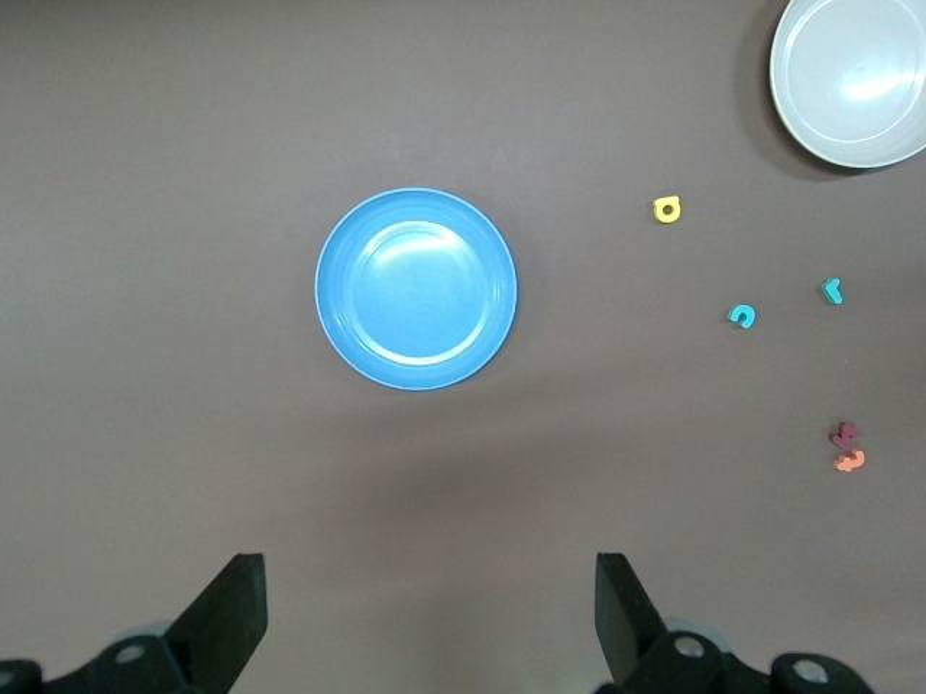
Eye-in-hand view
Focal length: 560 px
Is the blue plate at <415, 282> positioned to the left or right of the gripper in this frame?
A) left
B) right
A)

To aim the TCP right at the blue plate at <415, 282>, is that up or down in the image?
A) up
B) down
A)

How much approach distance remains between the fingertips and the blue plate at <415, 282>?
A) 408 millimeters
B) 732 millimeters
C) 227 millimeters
A)

